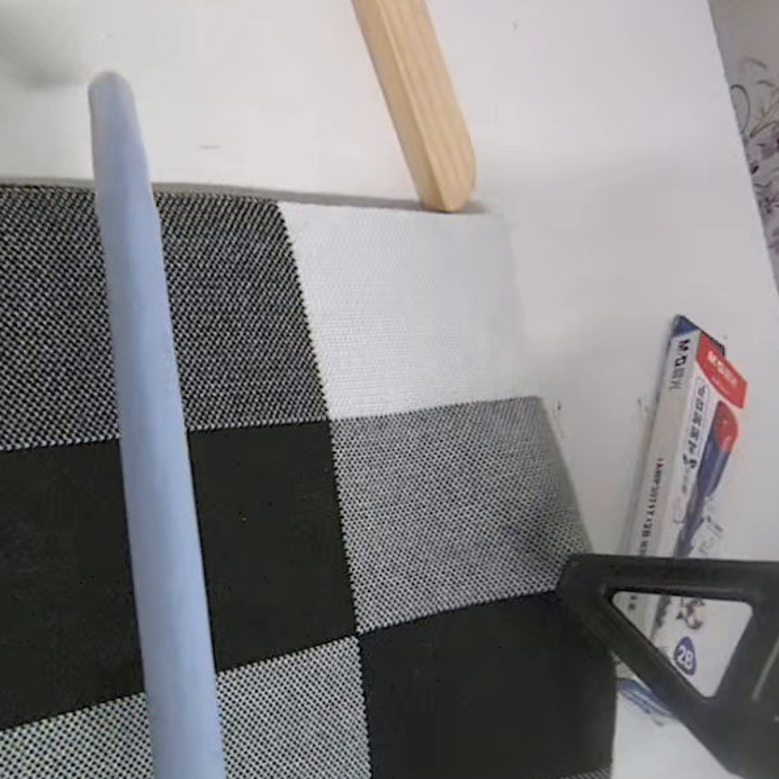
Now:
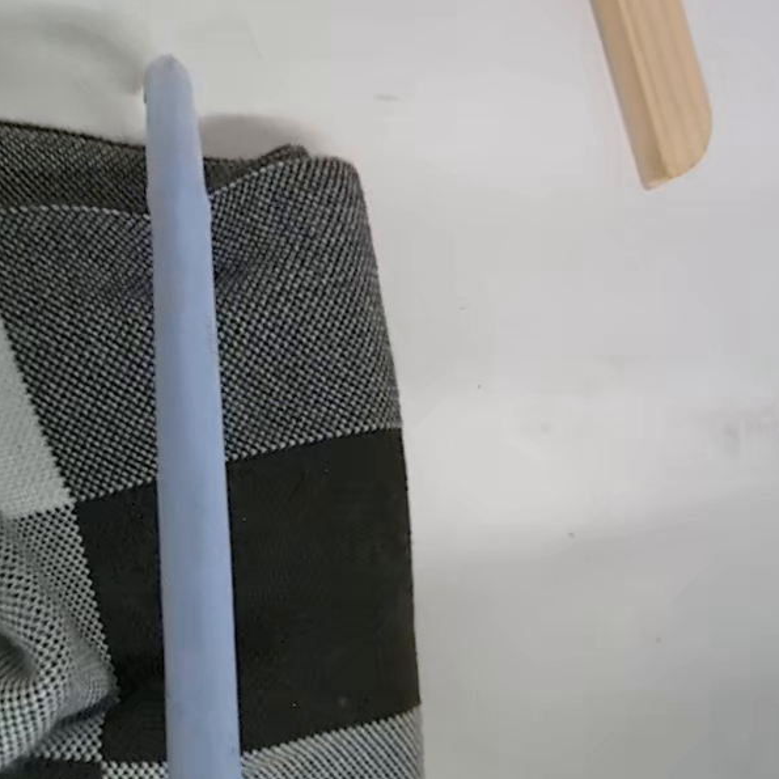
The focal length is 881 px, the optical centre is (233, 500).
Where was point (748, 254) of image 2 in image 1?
[510, 275]
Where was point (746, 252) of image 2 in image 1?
[508, 272]
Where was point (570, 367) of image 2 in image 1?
[388, 386]
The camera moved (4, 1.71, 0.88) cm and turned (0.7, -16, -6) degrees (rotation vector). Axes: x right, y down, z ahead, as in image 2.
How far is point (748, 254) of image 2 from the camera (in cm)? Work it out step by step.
Match in image 1: (510, 275)
Lens distortion: small, but non-square pixels can throw off triangulation
Depth ≈ 33.9 cm
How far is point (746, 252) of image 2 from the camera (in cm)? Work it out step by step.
Match in image 1: (508, 272)
Lens distortion: small, but non-square pixels can throw off triangulation
Depth ≈ 34.0 cm
